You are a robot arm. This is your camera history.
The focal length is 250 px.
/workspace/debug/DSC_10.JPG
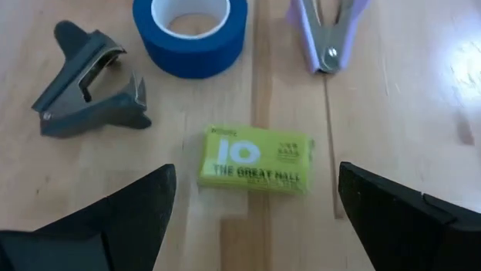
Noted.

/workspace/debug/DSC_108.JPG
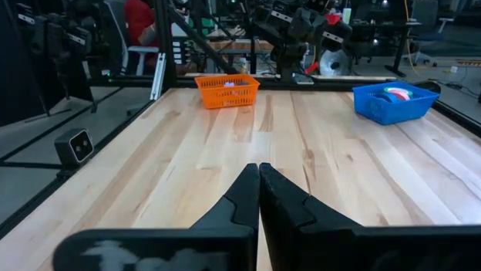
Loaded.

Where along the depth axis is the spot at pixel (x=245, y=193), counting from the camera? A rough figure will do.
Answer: 76 millimetres.
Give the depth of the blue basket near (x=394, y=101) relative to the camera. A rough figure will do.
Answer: 533 millimetres.
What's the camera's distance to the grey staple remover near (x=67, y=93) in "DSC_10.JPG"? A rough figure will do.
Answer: 114 millimetres.
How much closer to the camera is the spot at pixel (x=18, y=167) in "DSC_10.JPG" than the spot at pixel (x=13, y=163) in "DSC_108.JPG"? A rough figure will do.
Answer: 1716 millimetres.
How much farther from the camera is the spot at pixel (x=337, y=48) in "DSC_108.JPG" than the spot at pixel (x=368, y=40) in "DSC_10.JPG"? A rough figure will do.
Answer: 404 millimetres.
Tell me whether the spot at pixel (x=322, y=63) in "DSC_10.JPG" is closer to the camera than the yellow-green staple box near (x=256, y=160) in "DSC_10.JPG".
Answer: Nope.
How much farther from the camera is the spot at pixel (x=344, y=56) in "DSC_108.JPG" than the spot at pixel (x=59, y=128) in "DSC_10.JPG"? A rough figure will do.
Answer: 3205 millimetres.
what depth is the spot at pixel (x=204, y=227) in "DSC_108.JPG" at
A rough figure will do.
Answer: 57 millimetres.
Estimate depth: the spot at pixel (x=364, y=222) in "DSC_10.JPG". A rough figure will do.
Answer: 89 millimetres.
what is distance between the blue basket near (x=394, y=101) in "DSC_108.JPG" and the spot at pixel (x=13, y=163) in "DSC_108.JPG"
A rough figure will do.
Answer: 2423 millimetres.
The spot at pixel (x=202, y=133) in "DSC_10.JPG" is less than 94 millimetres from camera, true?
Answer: Nope.
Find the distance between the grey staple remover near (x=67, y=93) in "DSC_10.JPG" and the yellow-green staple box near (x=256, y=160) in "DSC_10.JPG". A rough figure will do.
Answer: 93 millimetres.
